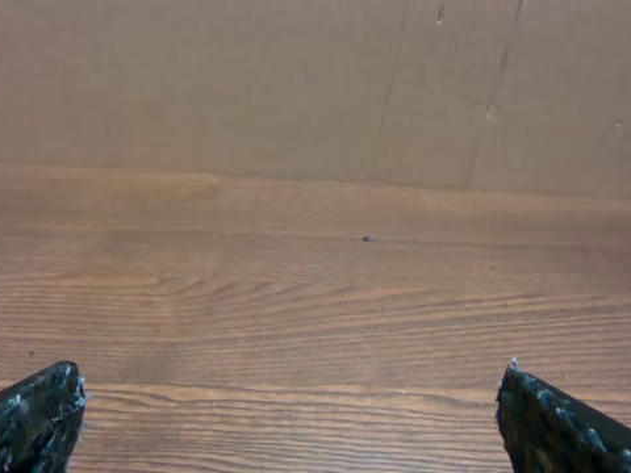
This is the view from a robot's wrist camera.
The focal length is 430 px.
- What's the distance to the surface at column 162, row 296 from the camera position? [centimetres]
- 36.9 cm.
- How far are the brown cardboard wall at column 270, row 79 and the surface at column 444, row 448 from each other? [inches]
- 18.4 in.
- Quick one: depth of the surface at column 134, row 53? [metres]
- 0.528 m.
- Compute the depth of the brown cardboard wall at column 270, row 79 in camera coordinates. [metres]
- 0.558 m.
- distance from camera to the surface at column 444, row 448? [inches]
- 10.8 in.
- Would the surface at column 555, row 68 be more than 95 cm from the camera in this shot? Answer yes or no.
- No.
